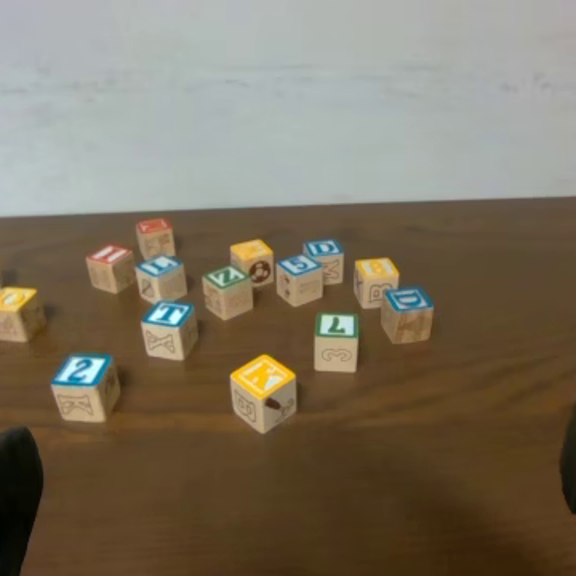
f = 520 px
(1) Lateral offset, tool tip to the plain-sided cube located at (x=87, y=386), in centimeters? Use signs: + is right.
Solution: -12.8
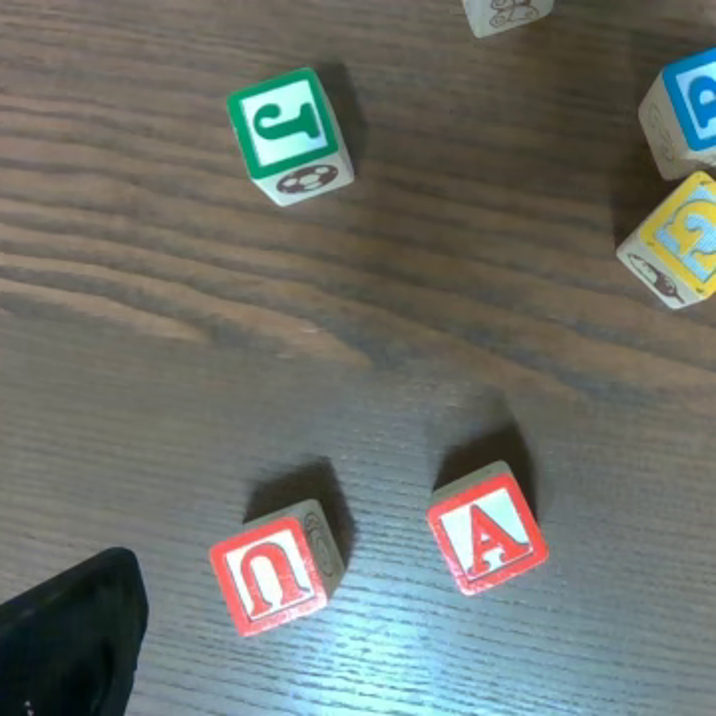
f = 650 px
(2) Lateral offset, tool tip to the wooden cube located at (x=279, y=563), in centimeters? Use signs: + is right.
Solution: -5.3
